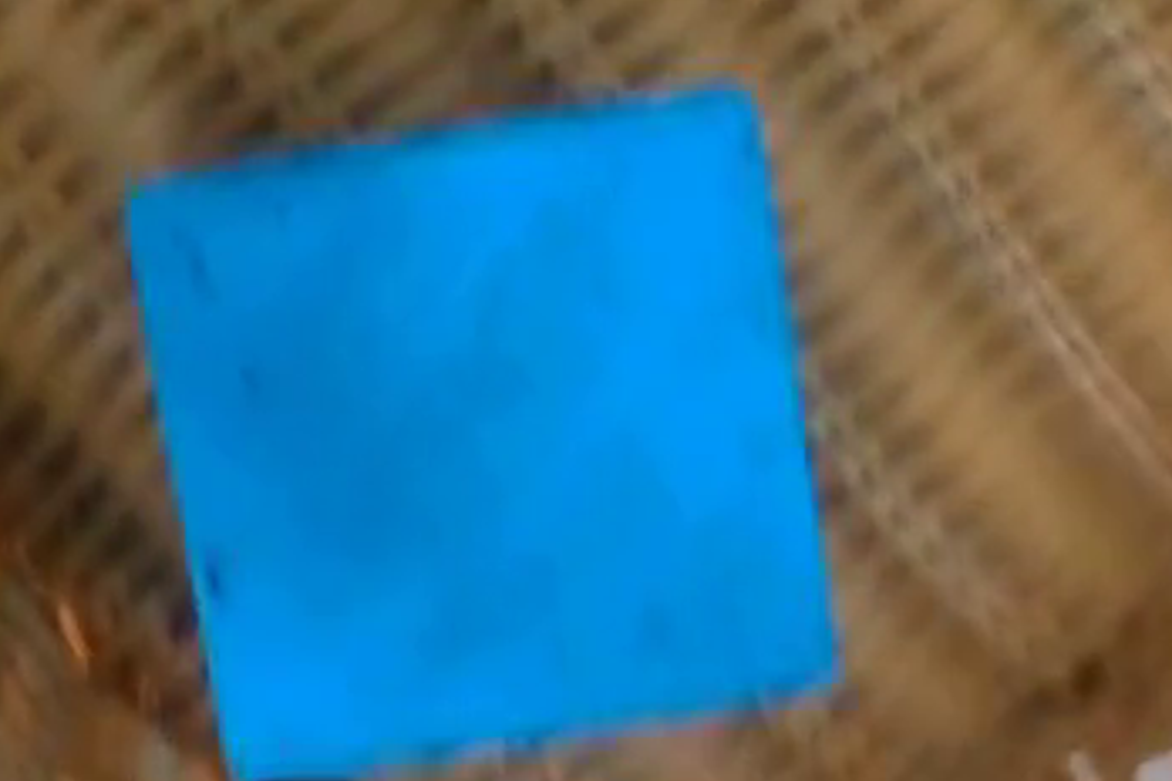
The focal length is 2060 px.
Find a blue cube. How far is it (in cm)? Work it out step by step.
Position in the image: (479, 365)
Edge pixels: (176, 491), (797, 384)
Apparent span = sqrt((797 - 176)**2 + (491 - 384)**2) = 630 px
Actual span ~ 4.9 cm
Depth = focal length * actual span / apparent span = 2060 * 4.9 / 630 = 16.0 cm
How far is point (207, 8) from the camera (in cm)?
21.0
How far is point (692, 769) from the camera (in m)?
0.220
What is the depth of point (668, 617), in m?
0.161
